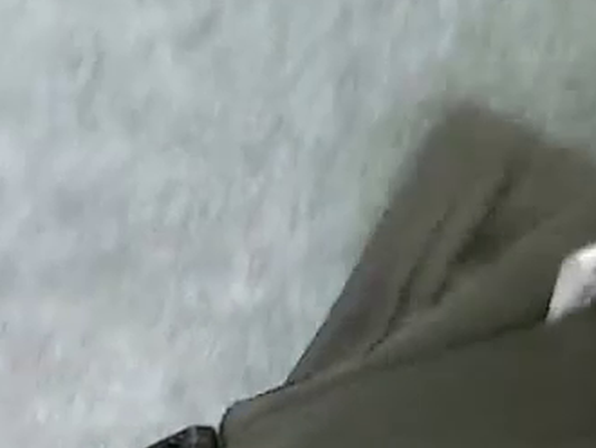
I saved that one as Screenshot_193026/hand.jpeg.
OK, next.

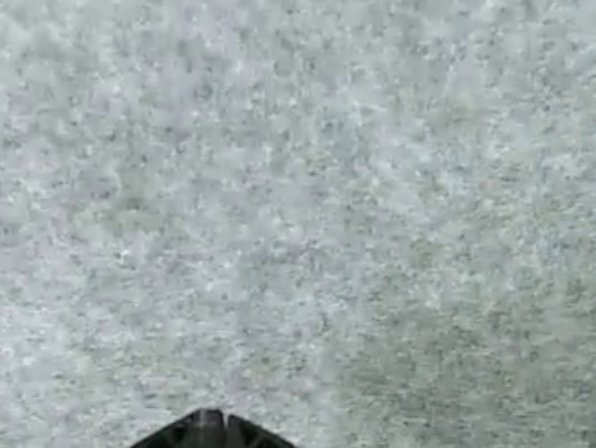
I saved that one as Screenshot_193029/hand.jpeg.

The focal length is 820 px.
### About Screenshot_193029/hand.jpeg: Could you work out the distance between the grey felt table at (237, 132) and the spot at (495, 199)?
54 mm.

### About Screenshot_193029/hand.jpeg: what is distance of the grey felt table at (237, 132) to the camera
166 mm.

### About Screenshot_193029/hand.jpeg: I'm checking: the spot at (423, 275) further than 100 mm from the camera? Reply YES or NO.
YES.

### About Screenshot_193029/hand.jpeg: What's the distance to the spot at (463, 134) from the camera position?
168 mm.

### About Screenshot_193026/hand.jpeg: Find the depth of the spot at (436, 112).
177 mm.

